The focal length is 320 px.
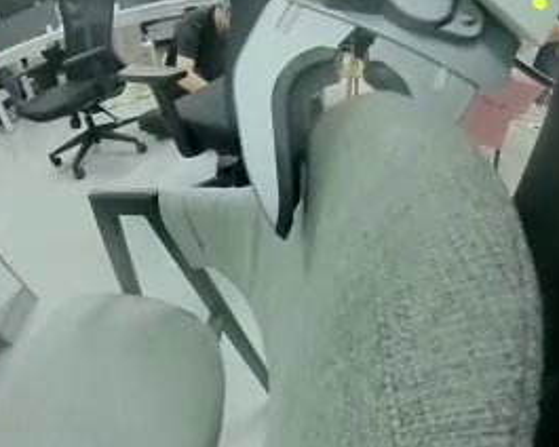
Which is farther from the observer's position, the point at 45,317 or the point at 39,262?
the point at 39,262

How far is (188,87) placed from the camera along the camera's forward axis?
1637 millimetres

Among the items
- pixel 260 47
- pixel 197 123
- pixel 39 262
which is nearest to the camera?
pixel 260 47

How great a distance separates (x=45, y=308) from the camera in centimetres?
105.5

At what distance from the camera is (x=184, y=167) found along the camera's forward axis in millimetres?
1736

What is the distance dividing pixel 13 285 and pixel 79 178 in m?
0.937

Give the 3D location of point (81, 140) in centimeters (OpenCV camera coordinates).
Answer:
(-121.3, -58.0, 187.8)

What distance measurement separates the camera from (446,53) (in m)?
0.140

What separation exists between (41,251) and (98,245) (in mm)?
324

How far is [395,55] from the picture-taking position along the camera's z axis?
14.9 cm

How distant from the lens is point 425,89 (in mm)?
149

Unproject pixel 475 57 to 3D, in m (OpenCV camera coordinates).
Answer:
(0.089, -0.083, 0.137)

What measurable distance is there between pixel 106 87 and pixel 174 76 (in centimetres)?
109.2

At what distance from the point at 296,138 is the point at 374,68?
0.052 meters

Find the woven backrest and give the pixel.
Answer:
(387, 424)

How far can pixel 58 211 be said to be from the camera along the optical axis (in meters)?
1.542

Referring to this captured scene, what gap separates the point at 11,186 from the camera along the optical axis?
6.065ft
